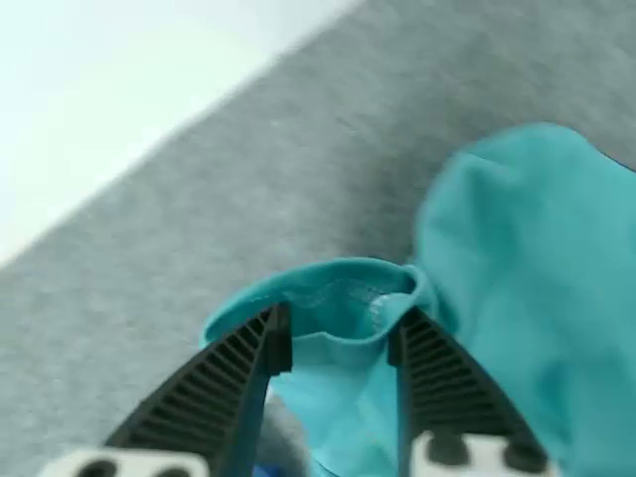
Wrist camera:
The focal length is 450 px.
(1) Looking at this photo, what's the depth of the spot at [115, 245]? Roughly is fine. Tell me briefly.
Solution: 38 cm from the camera.
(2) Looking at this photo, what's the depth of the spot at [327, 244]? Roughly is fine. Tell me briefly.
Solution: 31 cm from the camera.
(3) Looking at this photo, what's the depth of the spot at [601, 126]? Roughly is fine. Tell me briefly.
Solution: 27 cm from the camera.
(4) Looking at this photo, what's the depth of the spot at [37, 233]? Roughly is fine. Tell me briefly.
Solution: 41 cm from the camera.
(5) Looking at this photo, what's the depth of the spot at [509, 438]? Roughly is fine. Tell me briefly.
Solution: 8 cm from the camera.
